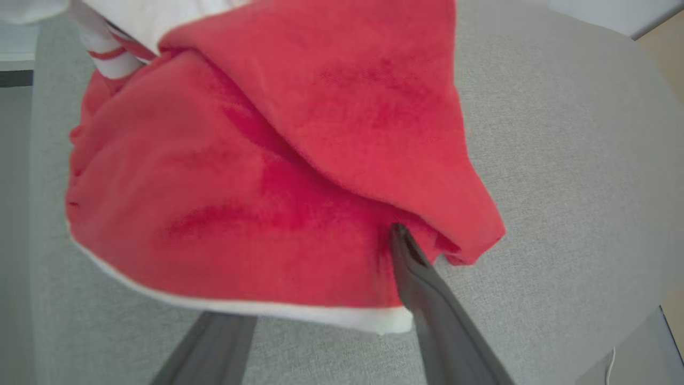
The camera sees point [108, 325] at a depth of 0.15 m.
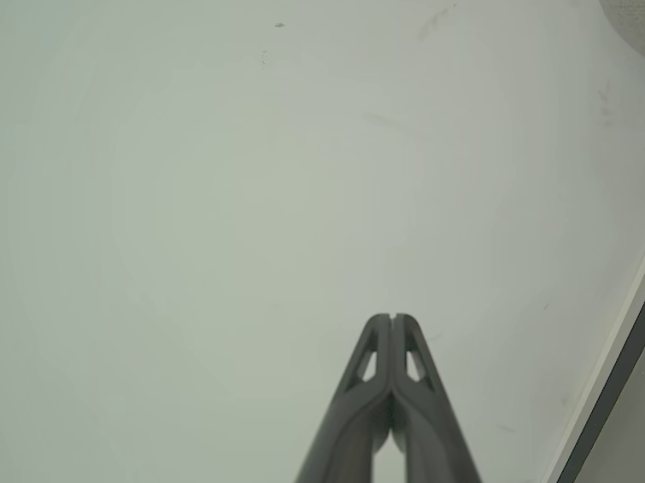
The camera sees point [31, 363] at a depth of 0.72 m.
